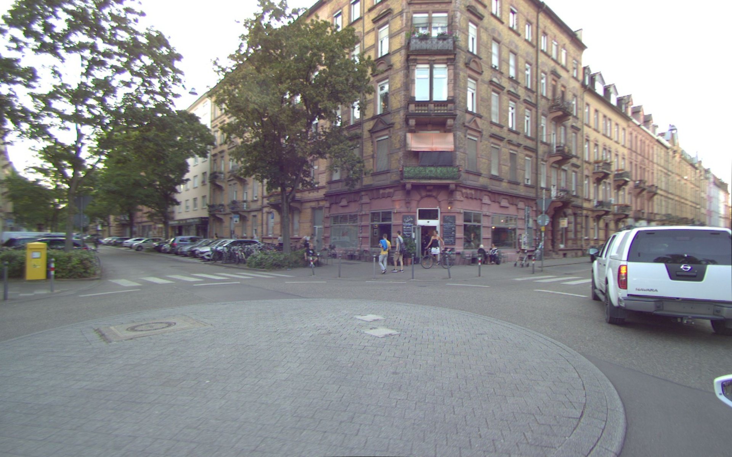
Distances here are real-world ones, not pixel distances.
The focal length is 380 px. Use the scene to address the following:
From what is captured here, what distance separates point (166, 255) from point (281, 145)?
17.0 metres

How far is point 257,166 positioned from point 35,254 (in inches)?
381

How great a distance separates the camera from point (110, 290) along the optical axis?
10.7m

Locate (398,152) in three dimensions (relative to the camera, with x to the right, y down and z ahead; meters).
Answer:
(1.75, -4.39, 21.75)

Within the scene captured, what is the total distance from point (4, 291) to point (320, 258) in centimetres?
1526

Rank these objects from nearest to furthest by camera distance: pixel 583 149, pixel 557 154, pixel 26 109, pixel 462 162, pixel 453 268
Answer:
pixel 26 109
pixel 453 268
pixel 462 162
pixel 557 154
pixel 583 149

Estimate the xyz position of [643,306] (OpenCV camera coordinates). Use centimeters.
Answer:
(428, 113, 585)

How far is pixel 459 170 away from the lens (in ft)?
72.0

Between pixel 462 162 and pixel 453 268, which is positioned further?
pixel 462 162

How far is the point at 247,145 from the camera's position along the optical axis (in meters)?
19.2

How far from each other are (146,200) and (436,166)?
29.6 metres

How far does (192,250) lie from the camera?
93.5ft

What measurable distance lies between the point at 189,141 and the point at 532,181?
3315 cm

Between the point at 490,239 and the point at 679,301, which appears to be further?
the point at 490,239

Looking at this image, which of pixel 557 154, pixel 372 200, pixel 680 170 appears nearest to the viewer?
pixel 372 200

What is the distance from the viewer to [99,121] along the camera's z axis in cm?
1376

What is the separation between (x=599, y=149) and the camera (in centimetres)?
3620

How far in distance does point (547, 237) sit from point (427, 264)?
15887 mm

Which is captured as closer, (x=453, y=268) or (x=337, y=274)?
(x=337, y=274)

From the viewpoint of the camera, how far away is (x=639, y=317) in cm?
717

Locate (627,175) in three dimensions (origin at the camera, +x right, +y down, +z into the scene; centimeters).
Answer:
(3139, -649, 4558)

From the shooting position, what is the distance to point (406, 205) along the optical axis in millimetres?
21460

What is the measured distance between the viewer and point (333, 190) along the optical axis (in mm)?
26343
